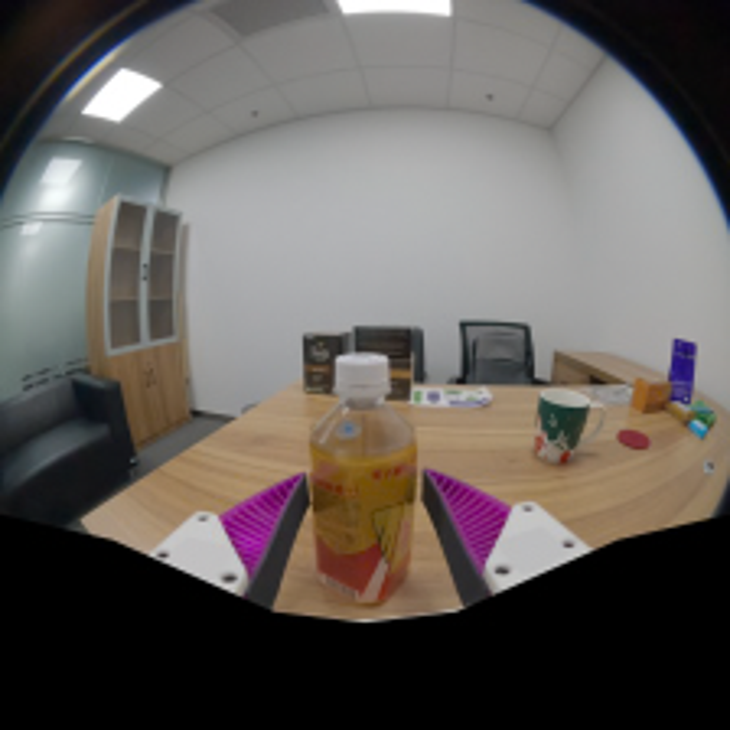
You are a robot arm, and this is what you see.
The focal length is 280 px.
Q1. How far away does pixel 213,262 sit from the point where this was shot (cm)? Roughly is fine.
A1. Depth: 187 cm.

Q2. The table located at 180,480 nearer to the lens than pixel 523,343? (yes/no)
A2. yes

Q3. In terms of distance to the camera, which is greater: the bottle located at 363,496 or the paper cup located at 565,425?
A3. The paper cup is further away.

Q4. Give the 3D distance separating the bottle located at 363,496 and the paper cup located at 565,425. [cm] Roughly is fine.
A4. 33 cm or so.

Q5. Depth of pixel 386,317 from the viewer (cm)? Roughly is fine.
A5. The depth is 179 cm.

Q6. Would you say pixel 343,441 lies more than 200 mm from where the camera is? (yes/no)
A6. no

